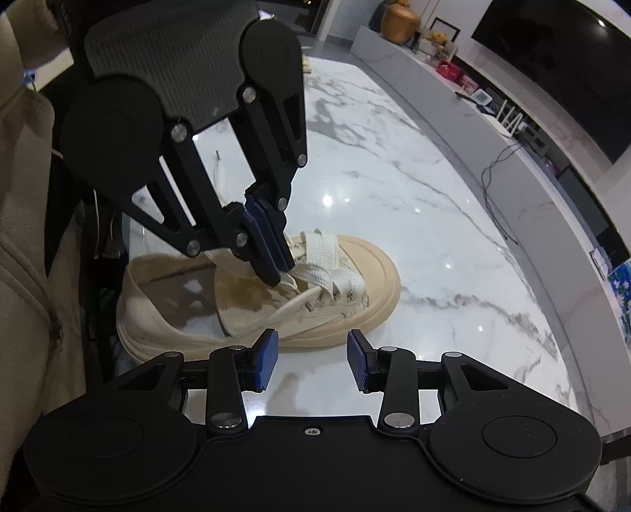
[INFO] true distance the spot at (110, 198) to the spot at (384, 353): 11.6 centimetres.
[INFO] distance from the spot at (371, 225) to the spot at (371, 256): 12.1 centimetres.
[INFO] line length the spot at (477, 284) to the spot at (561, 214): 116.6 centimetres.
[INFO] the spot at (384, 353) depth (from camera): 10.5 centimetres.
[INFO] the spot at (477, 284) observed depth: 37.8 centimetres.
